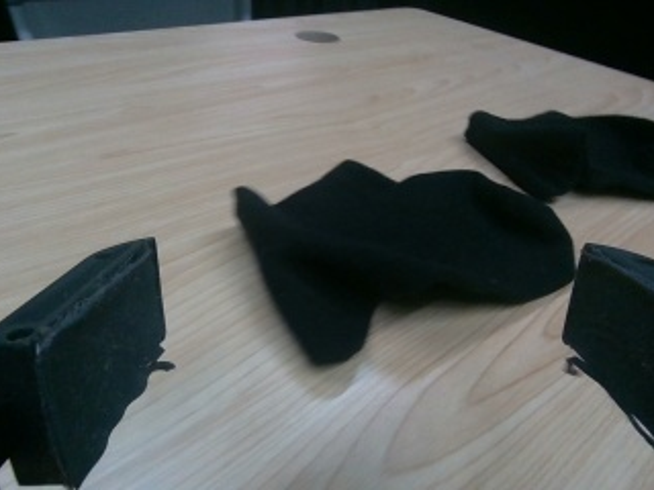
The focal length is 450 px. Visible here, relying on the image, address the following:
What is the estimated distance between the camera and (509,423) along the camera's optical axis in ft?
0.48

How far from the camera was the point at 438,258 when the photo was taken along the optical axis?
7.75 inches

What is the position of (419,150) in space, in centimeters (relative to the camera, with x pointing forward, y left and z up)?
(29.8, -6.2, 6.4)

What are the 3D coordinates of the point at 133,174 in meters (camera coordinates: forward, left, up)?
(0.243, 0.107, 0.039)

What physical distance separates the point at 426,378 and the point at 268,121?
0.715 ft

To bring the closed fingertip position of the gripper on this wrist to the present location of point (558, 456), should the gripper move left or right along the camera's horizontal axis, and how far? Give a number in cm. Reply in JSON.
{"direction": "right", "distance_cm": 6.4}

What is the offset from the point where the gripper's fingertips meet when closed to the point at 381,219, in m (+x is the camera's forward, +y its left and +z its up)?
(0.096, -0.017, 0.020)

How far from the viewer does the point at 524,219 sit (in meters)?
0.22

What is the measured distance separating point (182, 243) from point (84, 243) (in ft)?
0.14

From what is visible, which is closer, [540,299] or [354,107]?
[540,299]

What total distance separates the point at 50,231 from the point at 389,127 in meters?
0.22

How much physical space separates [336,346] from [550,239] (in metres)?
0.12

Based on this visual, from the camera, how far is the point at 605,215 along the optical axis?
25.5 cm

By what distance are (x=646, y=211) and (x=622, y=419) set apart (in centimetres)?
16.4

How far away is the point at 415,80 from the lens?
1.342ft

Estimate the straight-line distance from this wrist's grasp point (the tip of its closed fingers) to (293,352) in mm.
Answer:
60

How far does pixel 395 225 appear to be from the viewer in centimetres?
20.7

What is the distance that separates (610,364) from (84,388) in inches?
3.55

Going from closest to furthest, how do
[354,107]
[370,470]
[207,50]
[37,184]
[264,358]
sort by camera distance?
[370,470], [264,358], [37,184], [354,107], [207,50]

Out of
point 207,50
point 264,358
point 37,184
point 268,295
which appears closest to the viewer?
point 264,358

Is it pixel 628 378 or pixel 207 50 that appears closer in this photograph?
pixel 628 378

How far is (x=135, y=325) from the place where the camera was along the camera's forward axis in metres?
0.08

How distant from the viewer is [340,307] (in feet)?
0.55

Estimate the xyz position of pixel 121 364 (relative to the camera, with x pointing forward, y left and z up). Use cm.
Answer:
(7.7, 3.6, -2.1)

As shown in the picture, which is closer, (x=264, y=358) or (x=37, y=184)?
(x=264, y=358)

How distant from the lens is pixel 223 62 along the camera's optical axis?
404 millimetres

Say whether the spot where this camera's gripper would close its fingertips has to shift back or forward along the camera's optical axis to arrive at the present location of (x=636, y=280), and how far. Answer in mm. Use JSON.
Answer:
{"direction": "back", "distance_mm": 38}
